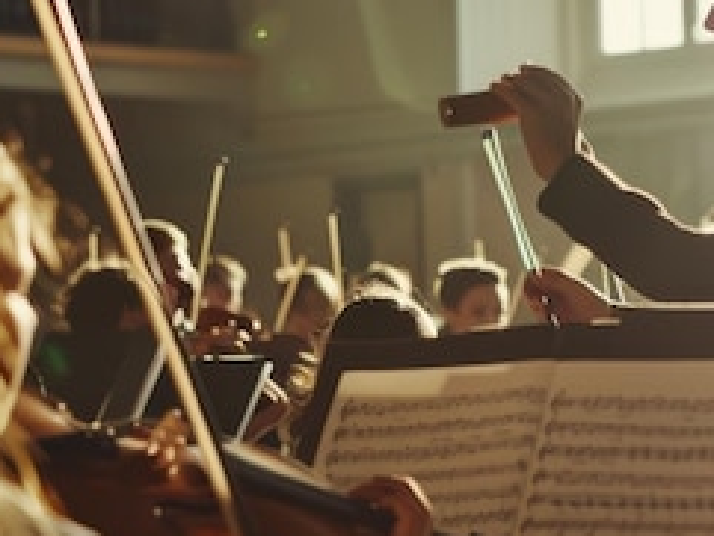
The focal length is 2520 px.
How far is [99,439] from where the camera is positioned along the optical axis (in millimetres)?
2023

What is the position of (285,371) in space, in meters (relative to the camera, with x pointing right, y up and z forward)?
(-0.20, -0.29, 7.07)

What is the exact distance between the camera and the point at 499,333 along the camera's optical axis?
8.21ft

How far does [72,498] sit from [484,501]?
58 cm

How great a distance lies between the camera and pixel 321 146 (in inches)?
635

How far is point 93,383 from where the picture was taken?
4.16 meters

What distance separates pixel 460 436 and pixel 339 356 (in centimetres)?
22

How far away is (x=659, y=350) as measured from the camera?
2.41 meters

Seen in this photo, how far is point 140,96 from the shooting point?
16.1 metres

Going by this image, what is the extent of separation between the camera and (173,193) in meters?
17.3

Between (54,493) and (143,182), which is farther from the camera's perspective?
(143,182)

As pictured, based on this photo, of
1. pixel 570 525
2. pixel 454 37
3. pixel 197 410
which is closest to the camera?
pixel 197 410

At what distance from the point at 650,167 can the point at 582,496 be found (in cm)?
1235

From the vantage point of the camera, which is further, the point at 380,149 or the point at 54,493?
the point at 380,149

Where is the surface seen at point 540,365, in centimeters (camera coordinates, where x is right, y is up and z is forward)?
(18, -10, 247)

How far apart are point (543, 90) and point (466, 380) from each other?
0.38 m

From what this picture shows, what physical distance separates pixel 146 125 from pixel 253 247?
52.6 inches

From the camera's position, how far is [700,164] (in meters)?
14.4

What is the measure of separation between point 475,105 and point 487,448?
52 cm

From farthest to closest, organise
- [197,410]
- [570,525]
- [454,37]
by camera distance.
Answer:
[454,37] > [570,525] > [197,410]

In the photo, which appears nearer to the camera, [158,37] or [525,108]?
[525,108]

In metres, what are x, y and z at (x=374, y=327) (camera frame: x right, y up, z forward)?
(0.03, -0.11, 4.73)

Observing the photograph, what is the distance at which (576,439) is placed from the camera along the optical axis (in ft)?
7.95
